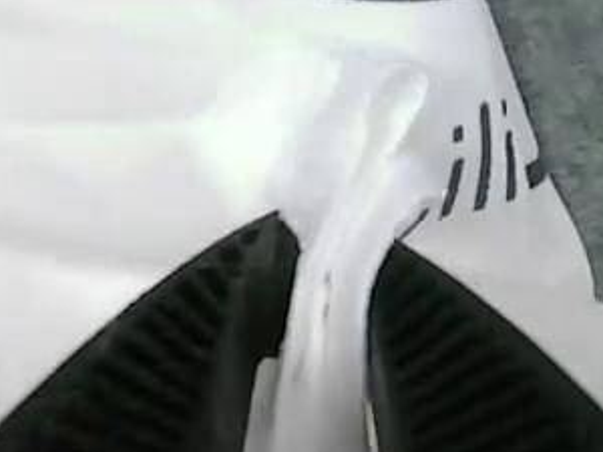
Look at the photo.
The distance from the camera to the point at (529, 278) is 6.4 inches.
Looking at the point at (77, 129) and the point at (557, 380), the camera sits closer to the point at (557, 380).
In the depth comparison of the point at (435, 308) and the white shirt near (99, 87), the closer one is the point at (435, 308).
